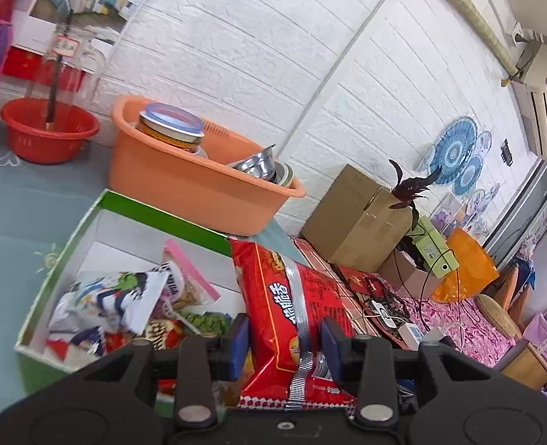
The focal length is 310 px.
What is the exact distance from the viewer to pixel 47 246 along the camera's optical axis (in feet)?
0.858

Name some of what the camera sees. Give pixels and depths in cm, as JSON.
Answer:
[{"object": "green box", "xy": [50, 375], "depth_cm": 12.6}]

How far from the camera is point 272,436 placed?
0.166 feet

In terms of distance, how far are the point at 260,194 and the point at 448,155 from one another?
0.916 m

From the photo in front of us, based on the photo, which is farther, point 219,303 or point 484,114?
point 484,114

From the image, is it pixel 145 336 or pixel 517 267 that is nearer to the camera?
pixel 145 336

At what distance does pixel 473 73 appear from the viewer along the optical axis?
32.23 inches

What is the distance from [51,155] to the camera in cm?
36.2

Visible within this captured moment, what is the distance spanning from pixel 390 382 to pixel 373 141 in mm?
852

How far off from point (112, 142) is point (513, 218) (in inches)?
93.13

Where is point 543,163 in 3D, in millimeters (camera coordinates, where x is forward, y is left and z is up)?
(1510, -1872, 472)

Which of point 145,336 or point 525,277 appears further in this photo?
point 525,277

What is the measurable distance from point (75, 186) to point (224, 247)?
0.244 meters

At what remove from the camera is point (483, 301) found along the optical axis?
151.3cm

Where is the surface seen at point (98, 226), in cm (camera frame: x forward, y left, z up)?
(30.2, 19.3, -0.1)

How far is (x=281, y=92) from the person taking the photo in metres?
0.639

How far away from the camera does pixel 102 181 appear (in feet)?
1.391

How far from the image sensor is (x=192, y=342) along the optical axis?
0.093 meters
